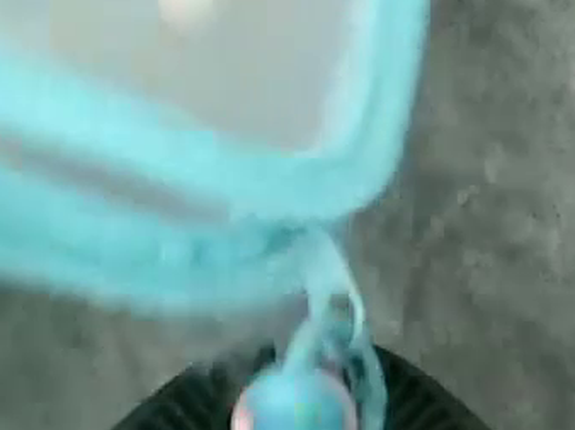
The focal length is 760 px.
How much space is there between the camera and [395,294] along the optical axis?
0.197 m

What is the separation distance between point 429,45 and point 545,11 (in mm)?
35

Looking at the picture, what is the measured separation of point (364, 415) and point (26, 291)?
119 millimetres

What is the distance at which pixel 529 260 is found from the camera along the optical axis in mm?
198

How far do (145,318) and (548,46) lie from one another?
132mm

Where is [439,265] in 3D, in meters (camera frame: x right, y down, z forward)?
(0.040, 0.013, 0.199)

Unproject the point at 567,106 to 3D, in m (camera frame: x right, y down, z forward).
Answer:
(0.077, -0.030, 0.207)

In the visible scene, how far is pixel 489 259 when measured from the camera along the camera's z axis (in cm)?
19.9

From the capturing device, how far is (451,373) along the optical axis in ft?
0.632

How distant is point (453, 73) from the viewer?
0.210m

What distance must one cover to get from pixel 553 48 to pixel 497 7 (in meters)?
0.020

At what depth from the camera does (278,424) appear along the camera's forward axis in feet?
0.338

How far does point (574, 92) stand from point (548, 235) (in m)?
0.042

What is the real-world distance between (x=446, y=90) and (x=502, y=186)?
0.101 ft

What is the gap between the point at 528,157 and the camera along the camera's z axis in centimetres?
20.4

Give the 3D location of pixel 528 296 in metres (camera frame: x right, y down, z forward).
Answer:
(0.063, 0.021, 0.196)

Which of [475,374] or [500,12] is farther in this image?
[500,12]

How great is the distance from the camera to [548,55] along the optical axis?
21.1 cm

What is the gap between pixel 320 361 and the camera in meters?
0.106
